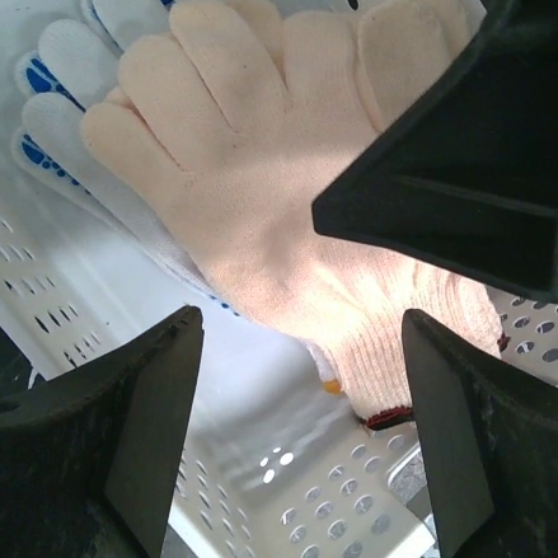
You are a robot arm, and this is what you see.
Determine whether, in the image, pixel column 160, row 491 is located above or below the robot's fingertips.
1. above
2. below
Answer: 2
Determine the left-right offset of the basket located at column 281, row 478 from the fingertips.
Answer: 0.4 inches to the left
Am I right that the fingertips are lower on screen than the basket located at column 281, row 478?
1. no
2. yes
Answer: 1
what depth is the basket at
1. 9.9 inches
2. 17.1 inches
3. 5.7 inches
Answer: 1
